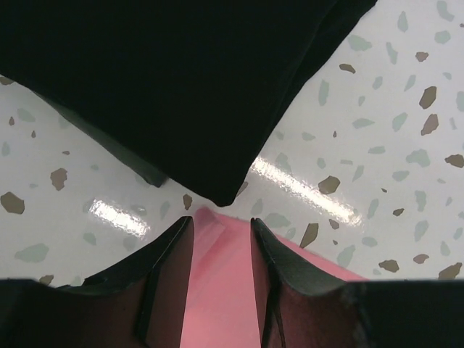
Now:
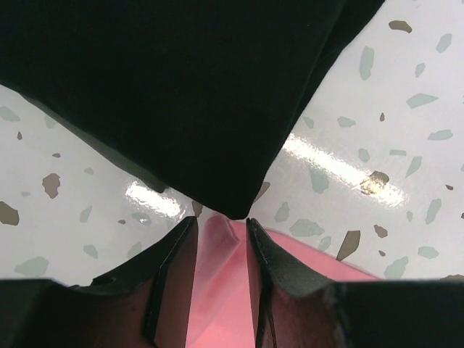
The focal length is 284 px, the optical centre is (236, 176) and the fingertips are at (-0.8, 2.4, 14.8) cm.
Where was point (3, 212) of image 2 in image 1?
[9, 201]
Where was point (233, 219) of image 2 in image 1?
[219, 207]
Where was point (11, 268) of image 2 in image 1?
[12, 254]
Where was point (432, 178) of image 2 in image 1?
[371, 183]
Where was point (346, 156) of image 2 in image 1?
[308, 163]
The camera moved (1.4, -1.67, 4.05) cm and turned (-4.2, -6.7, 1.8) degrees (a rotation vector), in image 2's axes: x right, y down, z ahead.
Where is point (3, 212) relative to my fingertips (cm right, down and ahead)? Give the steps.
Same point in image 1: (9, 201)
Lens distortion: small
Without the rotation = (9, 201) rotated by (4.2, 6.7, -1.8) degrees = (60, 185)
Parallax in x = 60 - 3 = 57 px
Pixels from centre = 60 - 236 = -176 px
Depth = (focal length · move right - pixels from centre · move ahead) / parallax = (284 · 1.4 - (-176) · 4.05) / 57 = (397.6 - (-712.8)) / 57 = 1110.4 / 57 = 19.5 cm
Right of the camera ≈ -16.3 cm
Down from the camera ≈ 2.5 cm
From the fingertips = (right, down, depth) - fingertips = (-16.3, 2.5, 19.5) - (-0.8, 2.4, 14.8) = (-15.5, 0.1, 4.7) cm
Between the fingers? no
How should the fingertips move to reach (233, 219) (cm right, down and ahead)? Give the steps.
Same point in image 1: (219, 207)
Lens distortion: small
Without the rotation = (219, 207) rotated by (4.2, 6.7, -1.8) degrees = (253, 186)
Parallax in y = 186 - 219 = -33 px
Pixels from centre = 186 - 176 = 10 px
Depth = (focal length · move down - pixels from centre · move ahead) / parallax = (284 · (-1.67) - 10 · 4.05) / (-33) = (-474.28 - 40.5) / (-33) = -514.78 / (-33) = 15.6 cm
Right of the camera = (x - centre x) · depth / focal length = (233 - 236) · 15.6 / 284 = -0.2 cm
Down from the camera = (y - centre y) · depth / focal length = (219 - 176) · 15.6 / 284 = 2.4 cm
From the fingertips = (right, down, depth) - fingertips = (-0.2, 2.4, 15.6) - (-0.8, 2.4, 14.8) = (0.6, 0.0, 0.8) cm
Between the fingers? maybe
